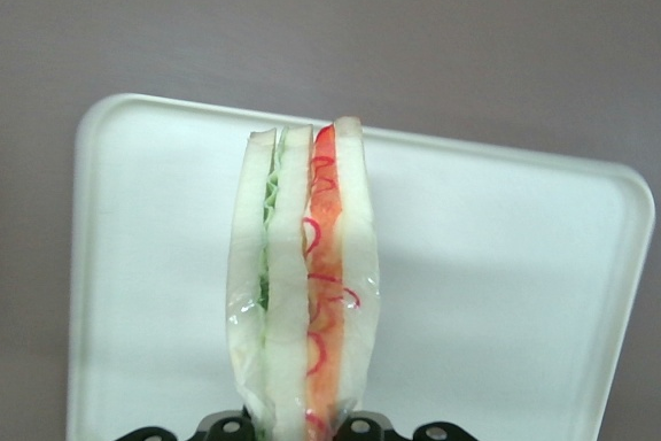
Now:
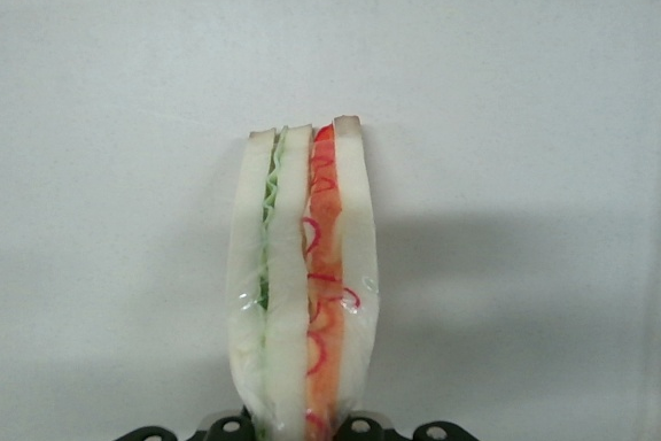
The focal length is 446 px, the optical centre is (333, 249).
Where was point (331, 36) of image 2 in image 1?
[414, 187]
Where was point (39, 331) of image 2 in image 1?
[169, 338]
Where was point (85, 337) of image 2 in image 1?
[201, 348]
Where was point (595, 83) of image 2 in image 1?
[570, 248]
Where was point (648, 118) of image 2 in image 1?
[599, 276]
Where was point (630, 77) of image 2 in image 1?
[592, 249]
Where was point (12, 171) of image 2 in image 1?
[183, 229]
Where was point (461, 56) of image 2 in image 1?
[493, 216]
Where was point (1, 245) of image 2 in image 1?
[161, 275]
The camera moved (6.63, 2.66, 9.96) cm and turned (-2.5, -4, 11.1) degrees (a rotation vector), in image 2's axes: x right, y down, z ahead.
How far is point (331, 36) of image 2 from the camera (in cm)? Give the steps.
Match in image 1: (414, 187)
Lens distortion: small
Corrected for the turn = (414, 187) rotated by (2.5, 4, -11.1) degrees = (431, 148)
Shift in y = 148 - 36 = 112 px
Pixels from centre = 148 - 249 = -101 px
Depth = (focal length · move down - pixels from centre · move ahead) / shift = (446 · 2.66 - (-101) · 9.96) / 112 = (1186.36 - (-1005.96)) / 112 = 2192.32 / 112 = 19.6 cm
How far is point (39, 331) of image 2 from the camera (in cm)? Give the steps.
Match in image 1: (169, 338)
Lens distortion: small
Corrected for the turn = (169, 338) rotated by (2.5, 4, -11.1) degrees = (222, 342)
Shift in x = 222 - 39 = 183 px
Pixels from centre = 222 - 333 = -111 px
Depth = (focal length · move right - pixels from centre · move ahead) / shift = (446 · 6.63 - (-111) · 9.96) / 183 = (2956.98 - (-1105.56)) / 183 = 4062.54 / 183 = 22.2 cm
